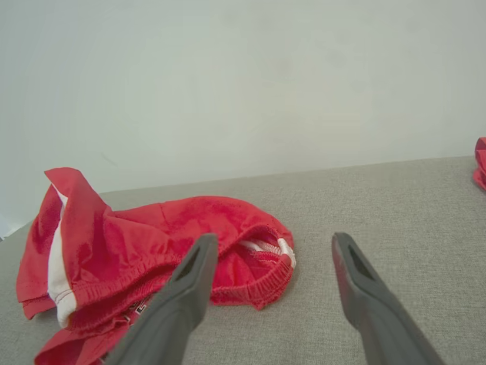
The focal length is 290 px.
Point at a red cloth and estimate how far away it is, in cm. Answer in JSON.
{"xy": [103, 255], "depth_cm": 22.6}
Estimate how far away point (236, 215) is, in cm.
27.2
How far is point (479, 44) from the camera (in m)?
0.404
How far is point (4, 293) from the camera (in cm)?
31.7
